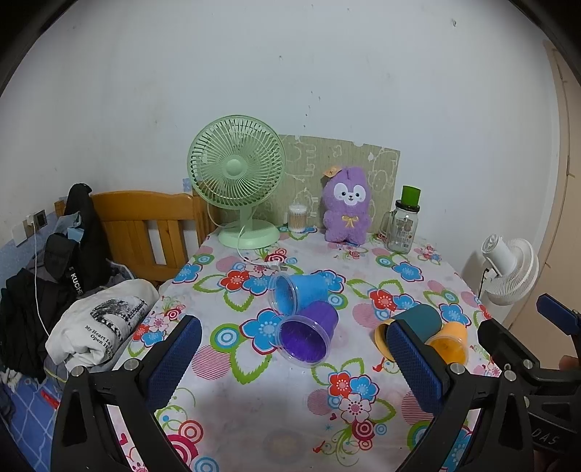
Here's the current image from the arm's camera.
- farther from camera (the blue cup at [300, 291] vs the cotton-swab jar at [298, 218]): The cotton-swab jar.
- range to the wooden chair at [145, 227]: 71.0 centimetres.
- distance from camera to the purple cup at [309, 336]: 30.9 centimetres.
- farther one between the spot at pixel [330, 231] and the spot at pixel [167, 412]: The spot at pixel [330, 231].
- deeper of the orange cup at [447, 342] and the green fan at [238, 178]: The green fan.
